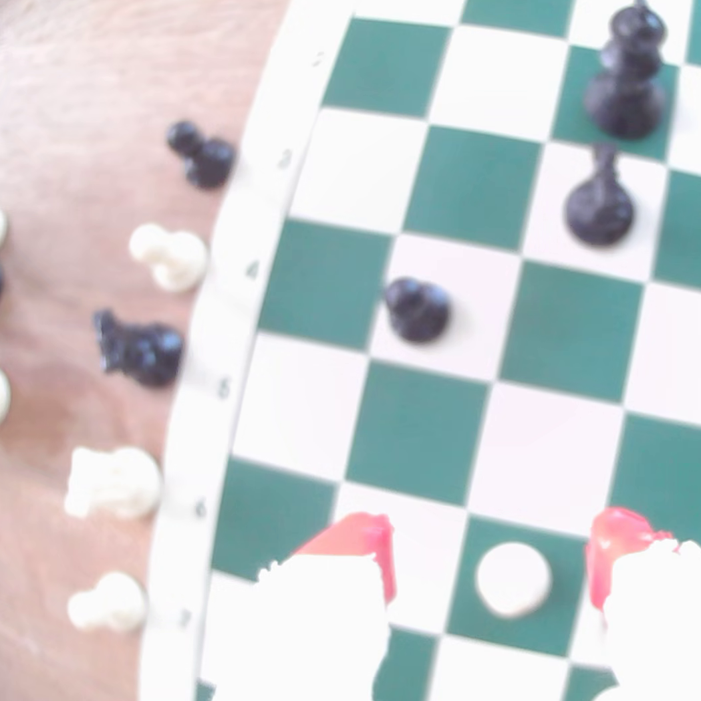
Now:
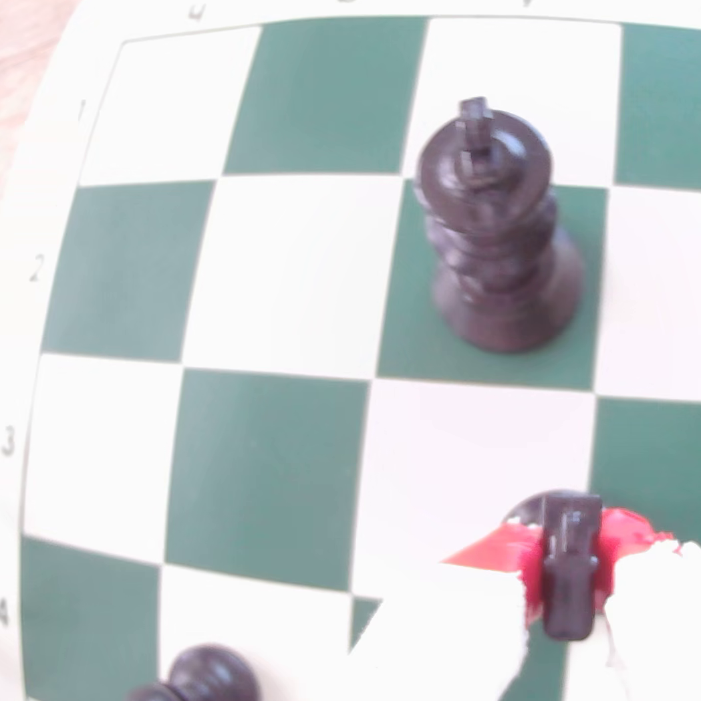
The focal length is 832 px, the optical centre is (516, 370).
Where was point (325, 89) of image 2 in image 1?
[544, 23]
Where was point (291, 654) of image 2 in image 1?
[489, 307]
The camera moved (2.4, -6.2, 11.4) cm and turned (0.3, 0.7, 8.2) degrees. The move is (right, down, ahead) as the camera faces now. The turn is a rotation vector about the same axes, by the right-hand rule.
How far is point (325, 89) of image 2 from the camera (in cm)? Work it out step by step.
In image 1: (544, 23)
Lens distortion: too large to triangulate
Depth by eye ≈ 13.6 cm
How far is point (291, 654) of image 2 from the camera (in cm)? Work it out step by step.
In image 1: (489, 307)
Lens distortion: too large to triangulate
Depth by eye ≈ 12.5 cm
